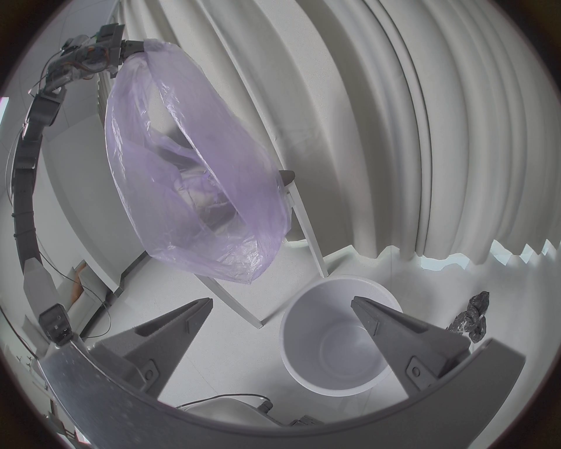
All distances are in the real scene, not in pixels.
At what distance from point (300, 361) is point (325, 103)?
2.082 ft

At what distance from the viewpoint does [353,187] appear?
1.457 ft

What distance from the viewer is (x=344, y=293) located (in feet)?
1.041

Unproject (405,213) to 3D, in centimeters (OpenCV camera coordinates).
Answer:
(37.7, -3.7, 37.5)

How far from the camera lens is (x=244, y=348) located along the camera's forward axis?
456mm

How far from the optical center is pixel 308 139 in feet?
1.410

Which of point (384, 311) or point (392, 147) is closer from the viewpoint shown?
point (384, 311)

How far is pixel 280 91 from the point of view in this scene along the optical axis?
0.352 m

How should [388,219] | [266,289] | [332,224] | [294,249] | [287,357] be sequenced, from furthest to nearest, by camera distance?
[294,249] > [266,289] > [332,224] > [388,219] > [287,357]

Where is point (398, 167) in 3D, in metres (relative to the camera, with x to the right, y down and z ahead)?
(0.336, -0.166, 0.349)

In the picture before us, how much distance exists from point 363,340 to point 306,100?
2.387 ft

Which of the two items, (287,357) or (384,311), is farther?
(287,357)

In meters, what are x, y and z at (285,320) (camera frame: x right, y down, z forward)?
(0.009, 0.191, 0.273)

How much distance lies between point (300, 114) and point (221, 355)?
90.0 cm

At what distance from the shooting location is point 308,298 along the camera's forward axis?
12.46 inches

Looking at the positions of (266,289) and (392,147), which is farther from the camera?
(266,289)

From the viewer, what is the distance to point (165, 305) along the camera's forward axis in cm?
81.1

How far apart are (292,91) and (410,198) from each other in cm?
45.9

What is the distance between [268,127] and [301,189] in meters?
0.226

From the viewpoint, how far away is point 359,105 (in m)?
0.290

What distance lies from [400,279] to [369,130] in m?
0.493

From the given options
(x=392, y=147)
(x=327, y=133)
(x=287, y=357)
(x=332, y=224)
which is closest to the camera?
(x=287, y=357)

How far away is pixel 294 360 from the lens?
0.229 metres
